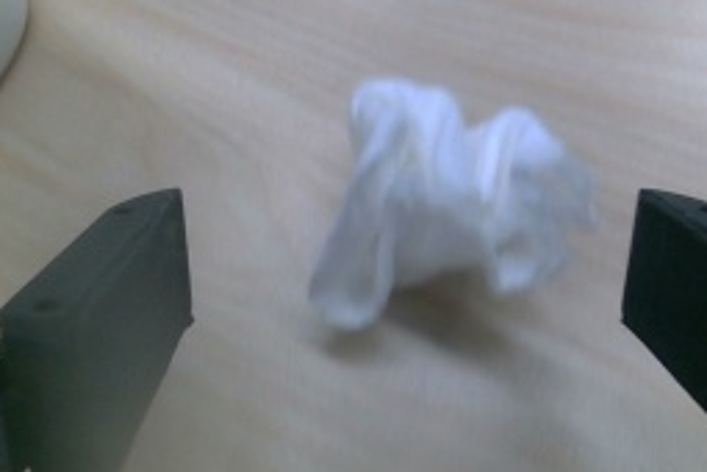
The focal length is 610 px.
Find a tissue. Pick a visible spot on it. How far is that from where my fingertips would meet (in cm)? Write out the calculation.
Where the fingertips would meet: at (401, 220), depth ≈ 11.2 cm
Tissue: at (447, 198), depth ≈ 12.1 cm
Ahead = object depth - fingertip depth = 12.1 - 11.2 = 0.9 cm
Right of the fingertips ≈ 1.0 cm
Down from the fingertips ≈ -0.4 cm
Straight-line distance = √(ahead² + right² + down²) = √(0.9² + 1.0² + (-0.4)²) = 1.4 cm
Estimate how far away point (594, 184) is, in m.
0.16
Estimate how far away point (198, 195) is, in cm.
16.7
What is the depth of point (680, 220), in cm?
8.4
